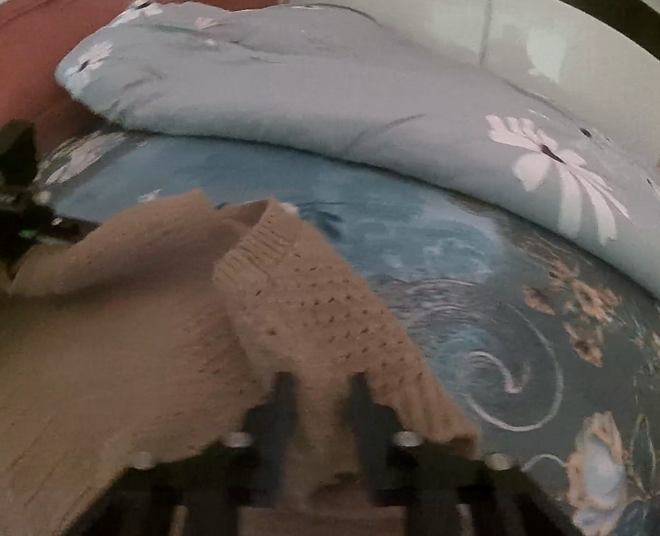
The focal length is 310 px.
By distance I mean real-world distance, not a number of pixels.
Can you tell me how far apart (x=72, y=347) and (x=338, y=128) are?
1.030 feet

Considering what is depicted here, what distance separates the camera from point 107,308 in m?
0.167

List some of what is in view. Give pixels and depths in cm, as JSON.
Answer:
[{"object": "tan knitted sweater", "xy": [84, 359], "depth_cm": 13.9}, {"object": "blue floral bedsheet", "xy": [493, 309], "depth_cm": 18.9}, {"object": "grey-blue floral duvet", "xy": [368, 95], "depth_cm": 35.4}]

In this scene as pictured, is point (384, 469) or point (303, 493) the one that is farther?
point (303, 493)

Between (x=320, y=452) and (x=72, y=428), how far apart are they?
5.54 inches

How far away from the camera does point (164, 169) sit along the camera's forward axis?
34.9cm

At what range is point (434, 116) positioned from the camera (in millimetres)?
297

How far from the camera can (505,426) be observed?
13.2 cm

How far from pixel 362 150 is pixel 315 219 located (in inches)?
4.20

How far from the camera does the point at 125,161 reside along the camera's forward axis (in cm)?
38.7

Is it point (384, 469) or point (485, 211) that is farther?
point (485, 211)

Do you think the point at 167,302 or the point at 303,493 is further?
the point at 167,302

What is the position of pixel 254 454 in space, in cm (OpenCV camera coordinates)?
(-2.0, 4.8, 6.7)

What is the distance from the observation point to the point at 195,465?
0.060m

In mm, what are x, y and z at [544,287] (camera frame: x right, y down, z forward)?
(173, 10, 204)

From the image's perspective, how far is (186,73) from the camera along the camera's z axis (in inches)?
19.46

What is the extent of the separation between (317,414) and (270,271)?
0.079 meters

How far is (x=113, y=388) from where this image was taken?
0.128 metres
